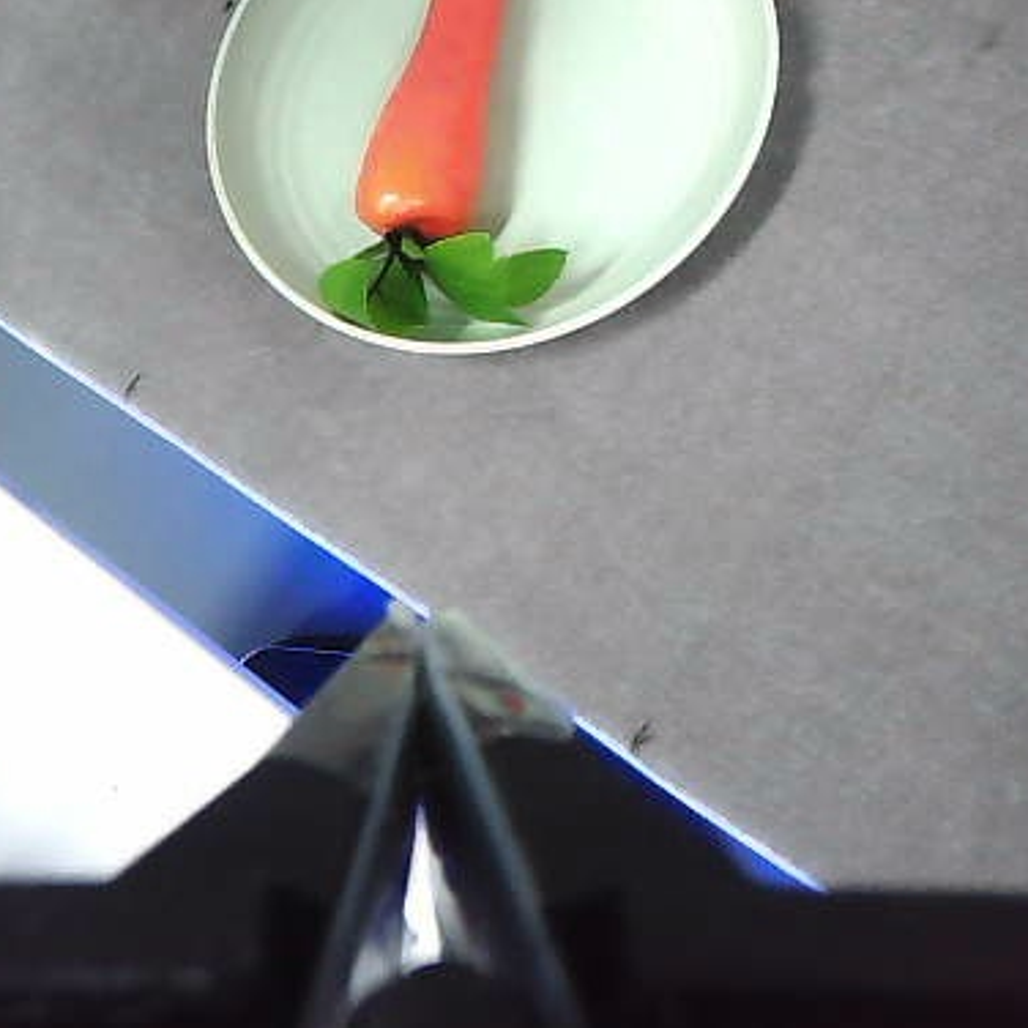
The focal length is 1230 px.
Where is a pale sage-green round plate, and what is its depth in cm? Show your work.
Pixel: (635, 80)
Endpoints: (211, 90), (772, 90)
Apparent span = 772 - 211 = 561 px
Actual span: about 19.9 cm
Distance = focal length * actual span / apparent span = 1230 * 19.9 / 561 = 43.6 cm
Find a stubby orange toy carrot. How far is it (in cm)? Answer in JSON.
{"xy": [416, 192], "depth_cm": 40.3}
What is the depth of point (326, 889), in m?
0.077
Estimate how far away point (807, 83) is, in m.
0.416
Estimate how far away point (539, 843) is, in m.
0.085
